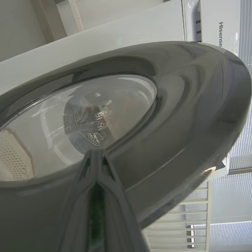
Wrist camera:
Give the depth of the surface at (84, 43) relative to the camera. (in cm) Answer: About 40.1 cm from the camera.
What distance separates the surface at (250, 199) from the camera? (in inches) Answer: Estimated at 69.1 in.
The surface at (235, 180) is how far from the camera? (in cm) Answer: Close to 166.1 cm.
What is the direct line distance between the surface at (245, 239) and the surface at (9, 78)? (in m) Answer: Close to 2.671 m.
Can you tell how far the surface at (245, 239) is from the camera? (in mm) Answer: Estimated at 2042 mm.
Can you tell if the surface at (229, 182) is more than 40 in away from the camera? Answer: Yes
